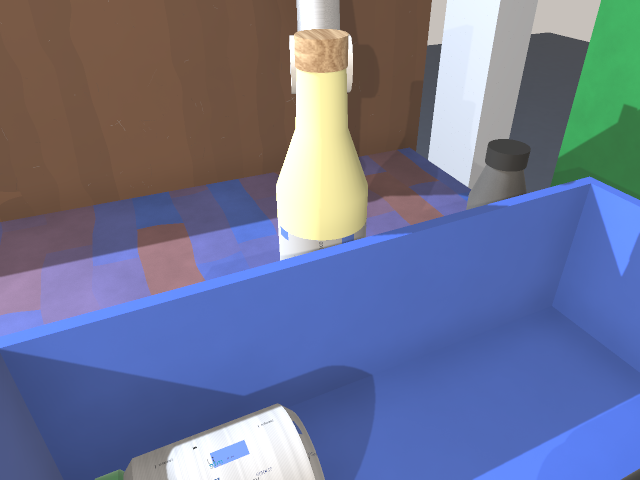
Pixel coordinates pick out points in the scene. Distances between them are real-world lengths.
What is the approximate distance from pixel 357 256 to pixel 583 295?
21.3cm

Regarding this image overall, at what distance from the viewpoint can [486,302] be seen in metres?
0.384

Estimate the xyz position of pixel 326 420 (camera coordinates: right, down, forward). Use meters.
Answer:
(0.004, 0.121, 0.334)

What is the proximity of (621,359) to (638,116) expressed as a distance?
0.517 metres

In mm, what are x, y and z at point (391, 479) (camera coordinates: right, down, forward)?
(43, 143, 299)

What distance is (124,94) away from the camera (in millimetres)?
543

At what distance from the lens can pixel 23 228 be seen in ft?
1.797

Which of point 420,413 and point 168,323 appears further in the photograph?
point 420,413

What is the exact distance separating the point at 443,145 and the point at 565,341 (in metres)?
1.263

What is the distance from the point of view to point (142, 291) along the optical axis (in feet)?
1.491

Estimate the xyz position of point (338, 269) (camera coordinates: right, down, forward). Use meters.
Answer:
(0.011, 0.018, 0.298)

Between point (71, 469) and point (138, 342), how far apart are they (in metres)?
0.094

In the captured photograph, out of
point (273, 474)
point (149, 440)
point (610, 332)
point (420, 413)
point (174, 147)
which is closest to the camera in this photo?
point (273, 474)

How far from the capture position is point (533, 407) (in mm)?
341

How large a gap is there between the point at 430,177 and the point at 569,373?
33.5 centimetres

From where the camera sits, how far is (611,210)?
356 mm

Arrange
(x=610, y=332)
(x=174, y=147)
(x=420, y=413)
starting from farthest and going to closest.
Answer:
(x=174, y=147) > (x=610, y=332) > (x=420, y=413)

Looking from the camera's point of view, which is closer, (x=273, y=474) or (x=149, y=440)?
(x=273, y=474)

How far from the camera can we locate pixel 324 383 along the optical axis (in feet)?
1.138

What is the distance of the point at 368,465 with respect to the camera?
1.005ft

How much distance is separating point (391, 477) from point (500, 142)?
24.5cm

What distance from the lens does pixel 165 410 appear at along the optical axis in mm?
294

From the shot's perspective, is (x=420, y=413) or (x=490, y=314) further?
(x=490, y=314)
